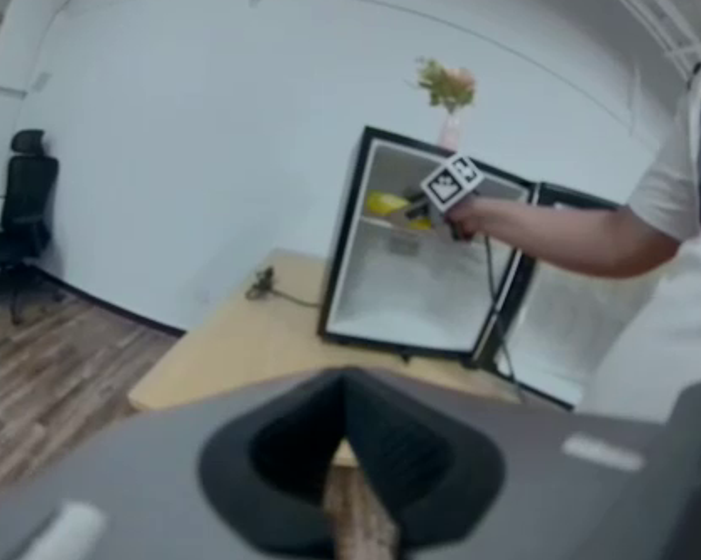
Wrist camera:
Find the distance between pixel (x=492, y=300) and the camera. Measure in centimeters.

56.8 cm.

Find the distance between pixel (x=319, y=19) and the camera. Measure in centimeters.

87.0 cm.

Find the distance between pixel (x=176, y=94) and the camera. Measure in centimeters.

94.6 cm.

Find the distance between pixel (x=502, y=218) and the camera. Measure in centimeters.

37.7 cm.

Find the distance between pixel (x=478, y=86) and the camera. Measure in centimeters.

102.8 cm.

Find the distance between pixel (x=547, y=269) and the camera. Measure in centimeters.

46.0 cm.

